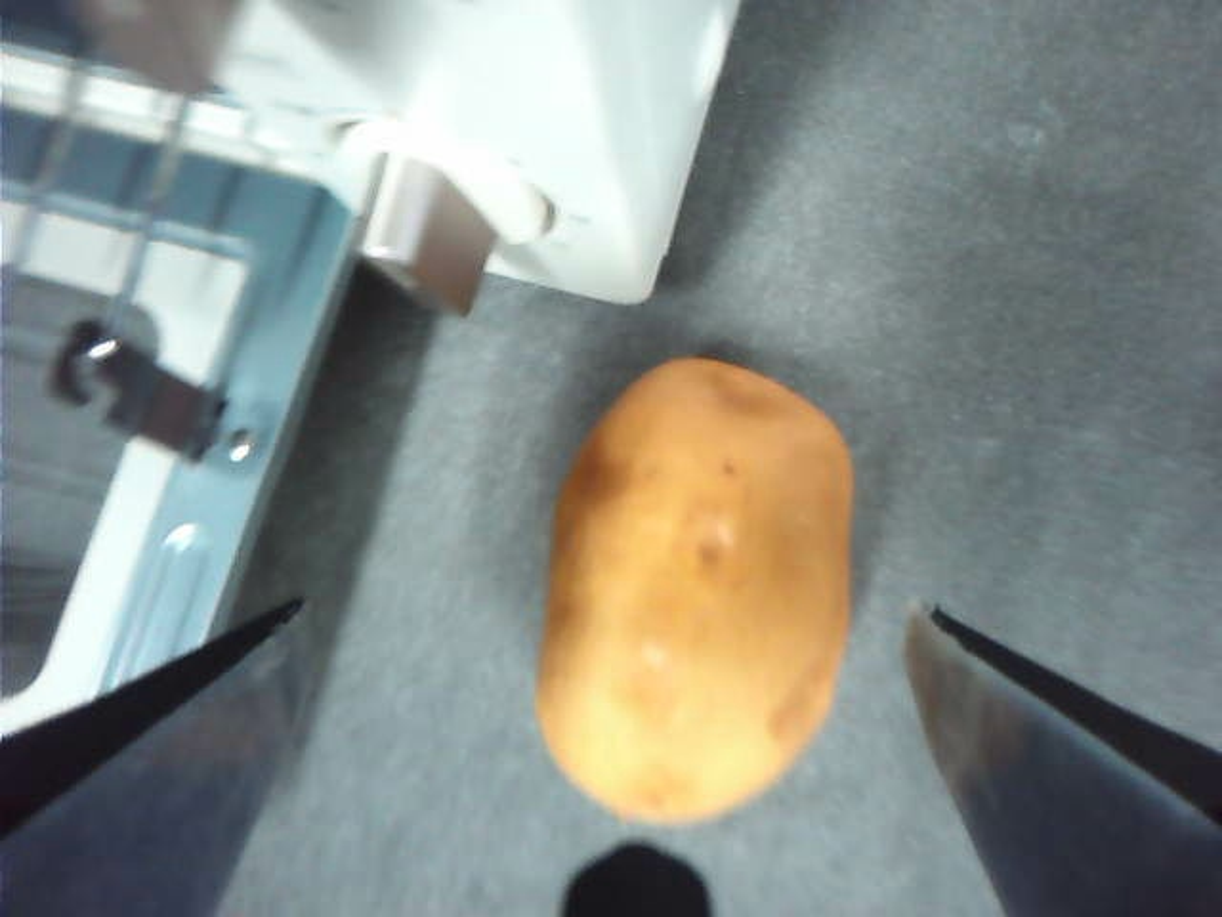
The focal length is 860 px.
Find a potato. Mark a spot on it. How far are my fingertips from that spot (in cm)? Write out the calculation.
Where the fingertips would meet: pixel (625, 621), depth ~ 13.4 cm
Potato: pixel (699, 579), depth ~ 16.2 cm
Forward = object depth - fingertip depth = 16.2 - 13.4 = 2.8 cm
Right of the fingertips ~ 1.4 cm
Down from the fingertips ~ -0.2 cm
Total distance = sqrt(forward**2 + right**2 + down**2) = sqrt(2.8**2 + 1.4**2 + (-0.2)**2) = 3.1 cm
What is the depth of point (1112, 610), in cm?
20.6
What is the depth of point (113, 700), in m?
0.094
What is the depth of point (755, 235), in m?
0.225
